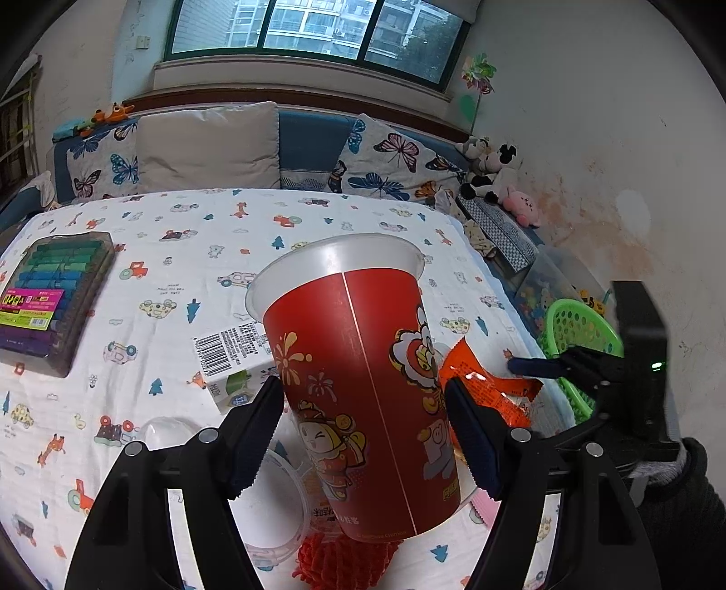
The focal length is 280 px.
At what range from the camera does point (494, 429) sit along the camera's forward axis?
0.077 meters

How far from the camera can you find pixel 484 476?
0.223ft

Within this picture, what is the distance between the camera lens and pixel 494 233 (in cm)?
111.6

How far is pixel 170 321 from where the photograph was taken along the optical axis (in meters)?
0.250

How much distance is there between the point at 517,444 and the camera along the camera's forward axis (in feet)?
0.214

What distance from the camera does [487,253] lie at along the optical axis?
1105mm

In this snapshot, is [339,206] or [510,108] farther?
[510,108]

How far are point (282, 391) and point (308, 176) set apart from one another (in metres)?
1.183

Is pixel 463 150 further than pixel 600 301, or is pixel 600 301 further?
pixel 463 150

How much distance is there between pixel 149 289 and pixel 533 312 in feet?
3.552

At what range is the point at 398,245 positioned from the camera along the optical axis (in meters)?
0.113

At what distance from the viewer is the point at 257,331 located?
0.199 metres

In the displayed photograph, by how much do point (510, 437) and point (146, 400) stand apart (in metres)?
0.273

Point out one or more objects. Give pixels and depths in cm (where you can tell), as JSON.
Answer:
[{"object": "milk carton", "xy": [236, 363], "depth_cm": 17.7}, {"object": "clear plastic lid", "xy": [277, 513]}, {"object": "marker box", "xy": [50, 295]}, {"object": "patterned sheet", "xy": [227, 236], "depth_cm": 35.9}, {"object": "tall red paper cup", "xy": [359, 386], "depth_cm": 9.2}]

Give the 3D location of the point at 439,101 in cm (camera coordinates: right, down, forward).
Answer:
(56.2, -151.3, 156.9)

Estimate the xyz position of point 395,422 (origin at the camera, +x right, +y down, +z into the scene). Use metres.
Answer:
(0.012, 0.039, 0.090)

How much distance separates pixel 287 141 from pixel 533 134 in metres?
1.192

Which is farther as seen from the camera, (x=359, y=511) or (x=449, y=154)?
(x=449, y=154)
